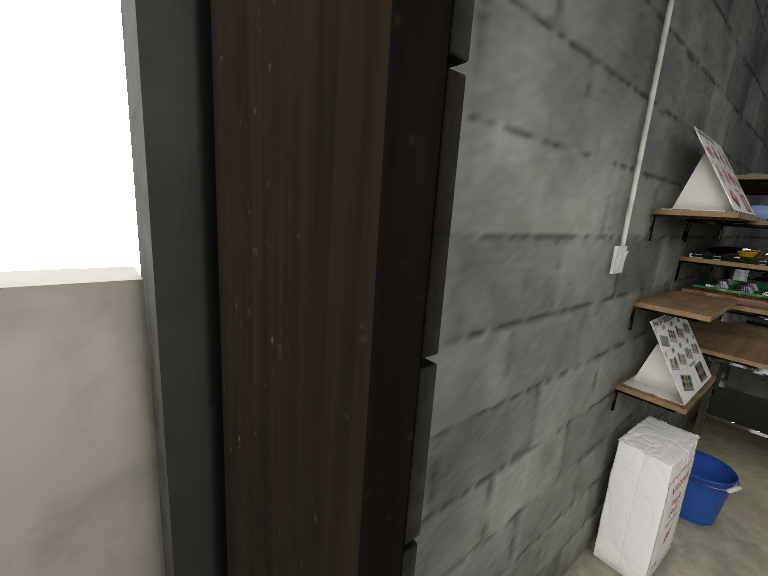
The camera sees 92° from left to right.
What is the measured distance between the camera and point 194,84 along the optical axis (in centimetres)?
37.7

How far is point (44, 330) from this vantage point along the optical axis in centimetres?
40.7

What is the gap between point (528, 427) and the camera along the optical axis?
40.04 inches

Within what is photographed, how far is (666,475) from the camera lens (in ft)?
4.48

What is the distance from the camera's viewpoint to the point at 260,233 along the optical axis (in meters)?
0.31

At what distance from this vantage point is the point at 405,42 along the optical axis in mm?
176

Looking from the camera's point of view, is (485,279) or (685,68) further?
(685,68)

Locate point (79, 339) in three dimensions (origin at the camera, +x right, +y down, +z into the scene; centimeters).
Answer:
(-35.1, 5.9, 42.8)

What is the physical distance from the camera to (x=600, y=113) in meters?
0.91

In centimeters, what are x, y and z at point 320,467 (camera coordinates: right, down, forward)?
(-4.5, 12.7, 26.2)

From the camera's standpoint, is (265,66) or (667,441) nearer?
(265,66)

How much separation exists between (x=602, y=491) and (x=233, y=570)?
1715 millimetres

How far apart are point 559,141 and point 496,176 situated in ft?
0.80

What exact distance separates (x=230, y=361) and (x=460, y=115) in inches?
13.40

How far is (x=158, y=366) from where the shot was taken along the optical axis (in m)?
0.42

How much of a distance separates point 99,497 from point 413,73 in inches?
23.83

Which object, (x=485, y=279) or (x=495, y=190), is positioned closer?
(x=495, y=190)

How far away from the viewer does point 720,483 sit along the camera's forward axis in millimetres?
1711

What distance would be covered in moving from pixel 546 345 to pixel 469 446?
343mm

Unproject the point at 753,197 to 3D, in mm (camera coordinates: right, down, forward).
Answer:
(2522, -618, 2536)

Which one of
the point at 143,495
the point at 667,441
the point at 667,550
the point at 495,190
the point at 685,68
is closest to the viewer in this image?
the point at 143,495

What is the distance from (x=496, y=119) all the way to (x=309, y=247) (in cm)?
55.9

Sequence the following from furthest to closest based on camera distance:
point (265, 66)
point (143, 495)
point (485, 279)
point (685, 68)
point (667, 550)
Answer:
point (667, 550)
point (685, 68)
point (485, 279)
point (143, 495)
point (265, 66)
